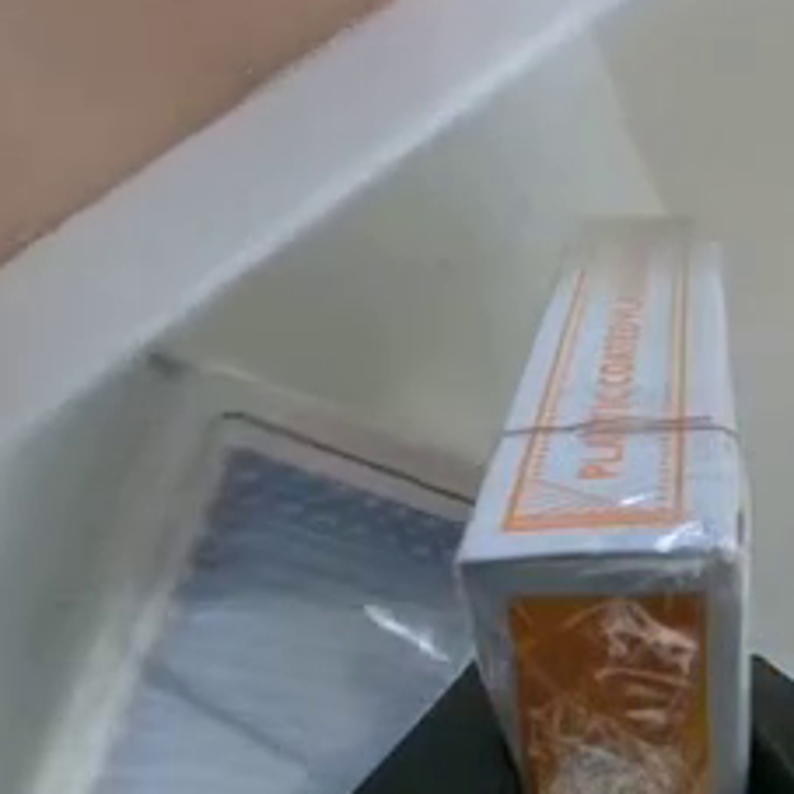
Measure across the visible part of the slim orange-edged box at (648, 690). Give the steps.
Real span ≈ 1.8 cm
Opposite edges: (491, 690), (746, 690)
Span in pixels = 746 - 491 = 255 px
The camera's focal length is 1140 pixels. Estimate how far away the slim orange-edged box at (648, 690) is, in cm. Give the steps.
Depth = focal length × real span / span in pixels = 1140 × 1.8 / 255 = 8.0 cm
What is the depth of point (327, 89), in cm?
14.1
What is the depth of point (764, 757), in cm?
8.4
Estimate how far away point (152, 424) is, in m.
0.158
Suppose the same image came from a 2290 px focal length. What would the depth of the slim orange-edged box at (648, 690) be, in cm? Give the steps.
Depth = focal length × real span / span in pixels = 2290 × 1.8 / 255 = 16.2 cm
